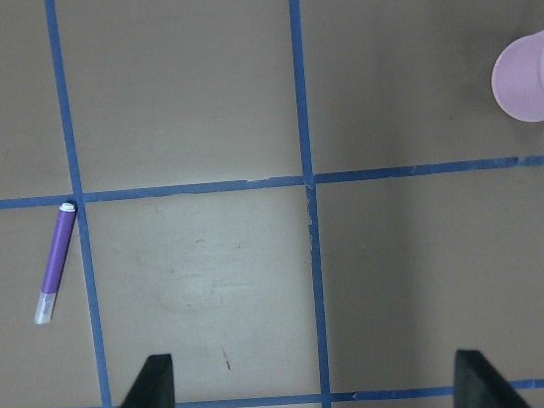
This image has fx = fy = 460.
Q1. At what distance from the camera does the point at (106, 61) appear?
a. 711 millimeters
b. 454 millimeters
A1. b.

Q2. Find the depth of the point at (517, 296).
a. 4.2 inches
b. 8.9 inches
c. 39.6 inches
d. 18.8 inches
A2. d.

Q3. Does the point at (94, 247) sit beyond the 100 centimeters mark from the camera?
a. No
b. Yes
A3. a.

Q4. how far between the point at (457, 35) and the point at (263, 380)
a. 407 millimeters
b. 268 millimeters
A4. a.

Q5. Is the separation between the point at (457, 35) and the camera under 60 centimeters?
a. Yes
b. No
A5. a.

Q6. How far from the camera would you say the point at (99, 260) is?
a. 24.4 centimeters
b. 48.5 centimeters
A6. b.

